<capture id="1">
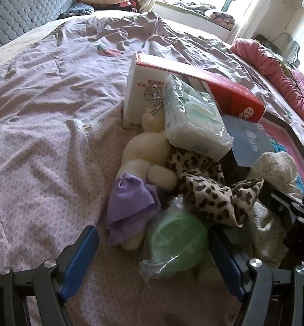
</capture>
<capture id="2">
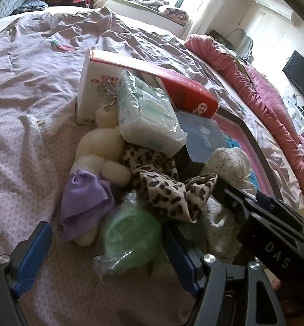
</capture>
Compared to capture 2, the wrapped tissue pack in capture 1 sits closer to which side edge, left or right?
right
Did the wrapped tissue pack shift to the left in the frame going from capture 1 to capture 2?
yes
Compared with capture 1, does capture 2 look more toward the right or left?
right
